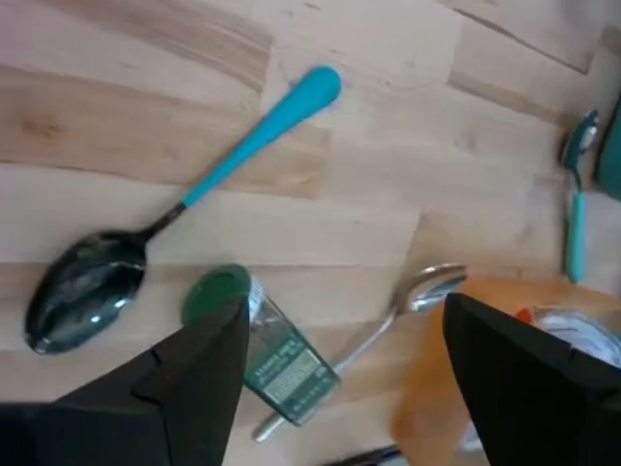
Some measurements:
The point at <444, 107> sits 28.9cm from the camera.
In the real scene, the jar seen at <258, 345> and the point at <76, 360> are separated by 10.0cm, point to point.
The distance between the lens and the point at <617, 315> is 40.2cm.
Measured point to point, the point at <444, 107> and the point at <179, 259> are 20.0cm apart.
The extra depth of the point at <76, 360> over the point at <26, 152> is 4.4cm.
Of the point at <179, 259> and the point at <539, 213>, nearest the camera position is the point at <179, 259>.
